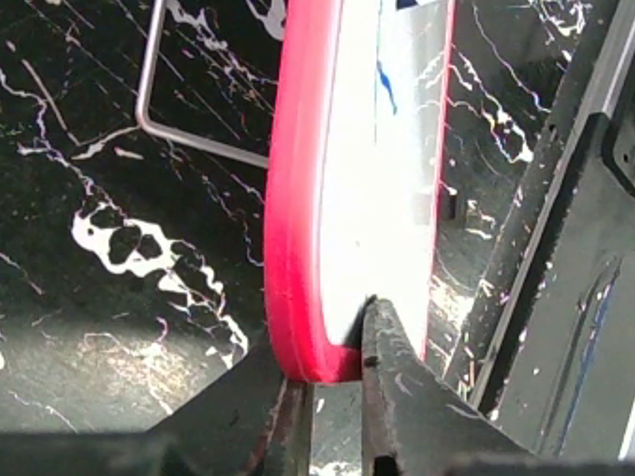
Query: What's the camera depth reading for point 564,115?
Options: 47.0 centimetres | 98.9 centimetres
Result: 47.0 centimetres
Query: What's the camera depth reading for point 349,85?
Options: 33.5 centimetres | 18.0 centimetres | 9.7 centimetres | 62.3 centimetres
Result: 9.7 centimetres
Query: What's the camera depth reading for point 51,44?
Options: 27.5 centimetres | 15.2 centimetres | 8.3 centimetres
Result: 27.5 centimetres
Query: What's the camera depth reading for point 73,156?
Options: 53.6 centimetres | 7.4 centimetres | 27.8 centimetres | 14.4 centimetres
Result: 27.8 centimetres
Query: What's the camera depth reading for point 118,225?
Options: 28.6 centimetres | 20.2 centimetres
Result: 28.6 centimetres
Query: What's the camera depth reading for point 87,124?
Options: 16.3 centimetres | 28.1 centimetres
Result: 28.1 centimetres
